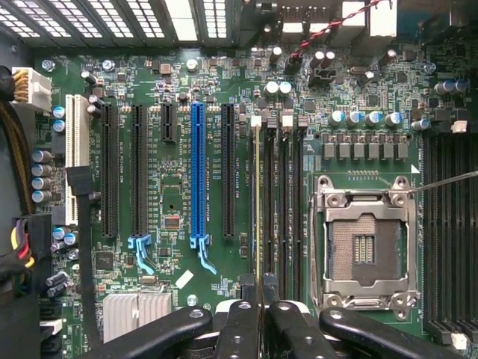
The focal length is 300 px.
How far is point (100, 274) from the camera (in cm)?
20.6
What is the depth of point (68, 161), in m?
0.191
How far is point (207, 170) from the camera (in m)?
0.208
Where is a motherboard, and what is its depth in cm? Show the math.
Position in the image: (237, 164)
Edge pixels: (37, 205), (423, 196)
Size in the image = sqrt((423 - 37)^2 + (205 - 196)^2) = 386 px
True size: about 27.5 cm
Depth = focal length * true size / size in the image = 300 * 27.5 / 386 = 21.4 cm
